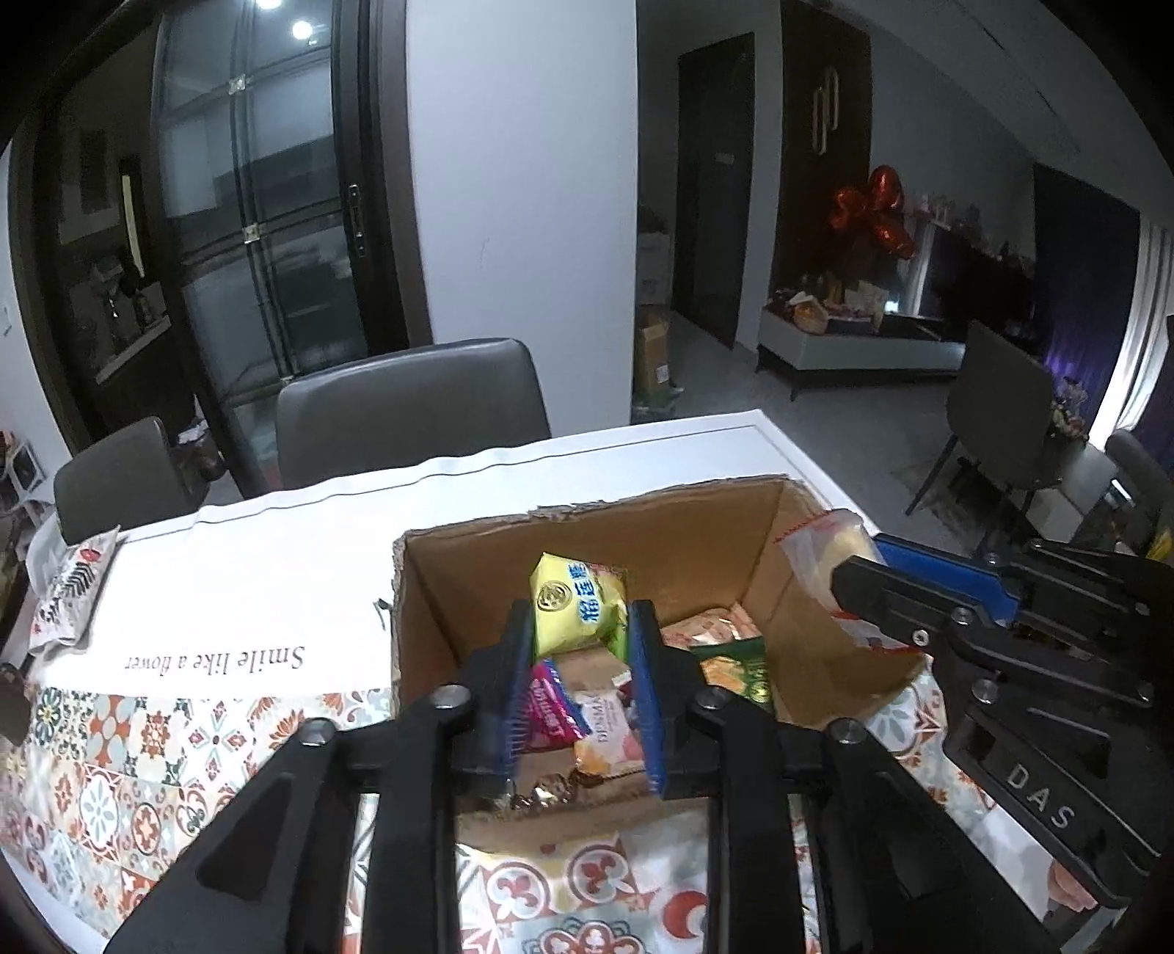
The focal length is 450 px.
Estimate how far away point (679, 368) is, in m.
2.40
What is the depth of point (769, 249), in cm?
200.2
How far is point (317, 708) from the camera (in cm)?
28.7
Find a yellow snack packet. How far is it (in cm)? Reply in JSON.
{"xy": [580, 607], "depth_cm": 11.0}
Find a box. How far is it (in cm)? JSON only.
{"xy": [695, 548], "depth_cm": 27.7}
